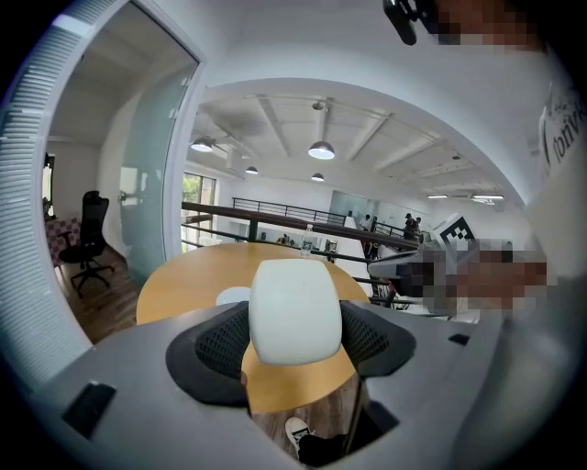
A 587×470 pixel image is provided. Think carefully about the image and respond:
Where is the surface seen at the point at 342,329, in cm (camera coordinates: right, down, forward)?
(3.2, 6.1, 7.6)

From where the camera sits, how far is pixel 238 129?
3.961 m

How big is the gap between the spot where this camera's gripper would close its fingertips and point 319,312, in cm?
4.2

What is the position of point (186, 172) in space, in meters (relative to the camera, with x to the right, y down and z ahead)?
(-3.735, -2.191, 3.910)

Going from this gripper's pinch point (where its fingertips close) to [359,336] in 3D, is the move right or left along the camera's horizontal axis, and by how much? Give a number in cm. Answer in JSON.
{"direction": "right", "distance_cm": 2.7}

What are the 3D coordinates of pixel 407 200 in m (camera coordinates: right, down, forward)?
(5.862, -1.736, 5.793)

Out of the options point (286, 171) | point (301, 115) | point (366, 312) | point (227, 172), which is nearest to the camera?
point (366, 312)

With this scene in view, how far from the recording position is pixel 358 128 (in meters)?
3.414

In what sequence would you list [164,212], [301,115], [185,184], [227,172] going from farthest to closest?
[227,172] → [185,184] → [301,115] → [164,212]

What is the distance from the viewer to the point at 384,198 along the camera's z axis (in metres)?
5.999

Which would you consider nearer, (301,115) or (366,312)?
(366,312)

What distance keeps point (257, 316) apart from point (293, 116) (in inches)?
184.30

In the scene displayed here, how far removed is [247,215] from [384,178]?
715.5 cm

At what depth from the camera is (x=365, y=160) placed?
5195 mm

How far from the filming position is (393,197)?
5914mm

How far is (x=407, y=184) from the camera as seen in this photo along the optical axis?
5572 millimetres

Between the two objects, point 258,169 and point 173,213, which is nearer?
point 173,213

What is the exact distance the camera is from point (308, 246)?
35.21 inches

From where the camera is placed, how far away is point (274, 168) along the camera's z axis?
20.691 feet

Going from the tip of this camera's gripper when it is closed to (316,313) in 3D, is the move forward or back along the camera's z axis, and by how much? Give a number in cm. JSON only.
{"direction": "back", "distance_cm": 4.1}

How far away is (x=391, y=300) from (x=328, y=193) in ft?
19.582

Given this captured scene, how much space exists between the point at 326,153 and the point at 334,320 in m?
2.893

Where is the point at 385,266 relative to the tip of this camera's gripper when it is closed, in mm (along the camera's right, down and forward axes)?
(157, 4, 107)

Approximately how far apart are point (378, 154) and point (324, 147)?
3813 millimetres

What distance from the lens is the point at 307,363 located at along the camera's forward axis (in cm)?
6.6

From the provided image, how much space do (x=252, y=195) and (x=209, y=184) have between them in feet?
7.144
